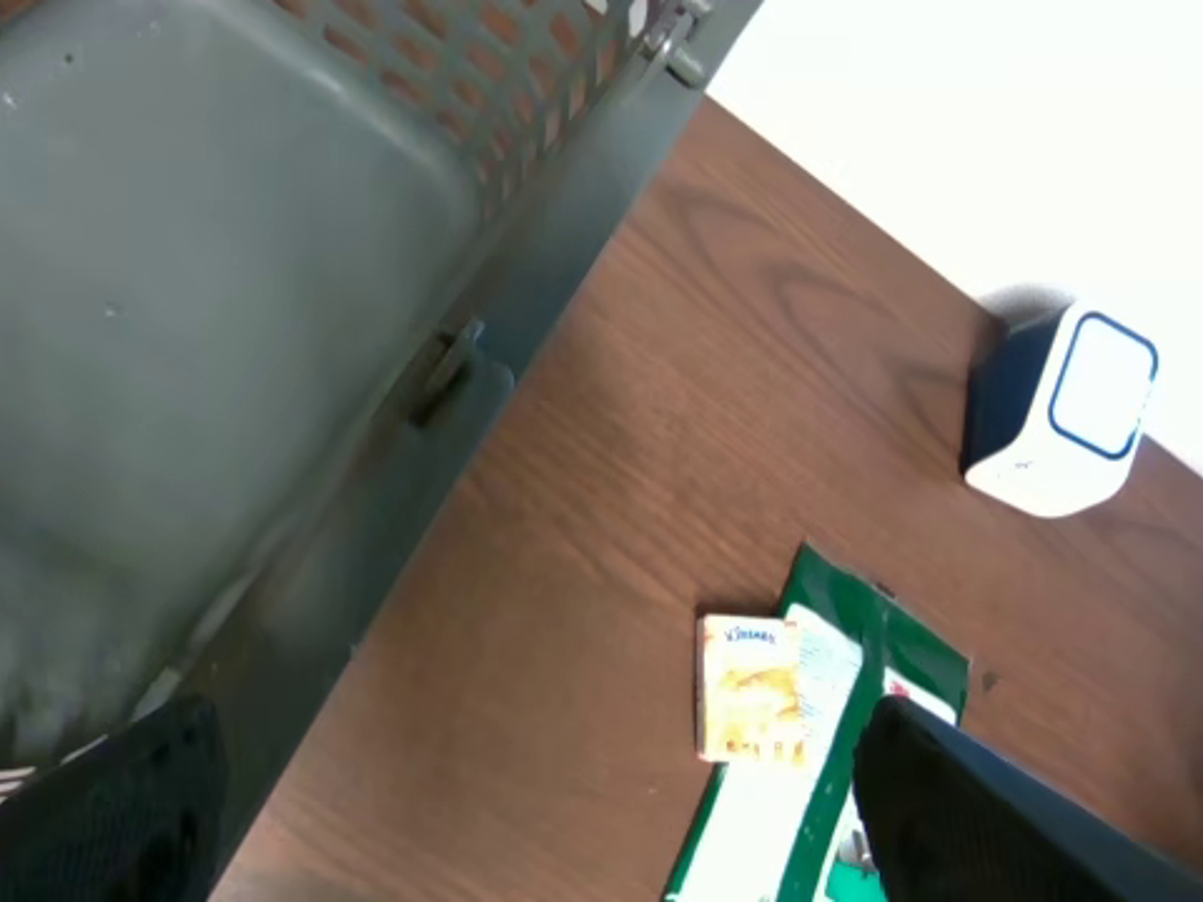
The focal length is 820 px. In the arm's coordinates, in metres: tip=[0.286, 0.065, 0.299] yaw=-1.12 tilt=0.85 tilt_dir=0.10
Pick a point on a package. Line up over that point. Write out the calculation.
Package: pixel (775, 843)
Going straight down, the gripper lands at: (286, 729)
Offset right in the image ~ 0.253 m
Offset up in the image ~ -0.055 m
Image right, in the arm's axes = (cos(yaw), sin(yaw)) = (cos(-1.12), sin(-1.12)) = (0.436, -0.900)
Image up, in the arm's axes = (-sin(yaw), cos(yaw)) = (0.900, 0.436)
Move = offset right * image right + offset up * image up = 0.253 * (0.436, -0.900) + (-0.055) * (0.900, 0.436) = (0.061, -0.252) m
Target = tip + move = (0.286, 0.065) + (0.061, -0.252) = (0.347, -0.187) m
Distance to move = sqrt(0.061**2 + (-0.252)**2) = 0.259 m
Lined up before the move (within 0.02 m)? 0.259 >= 0.02, so no
